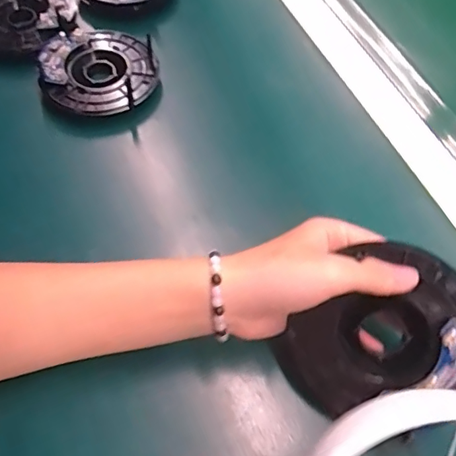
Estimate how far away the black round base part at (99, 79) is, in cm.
42.9
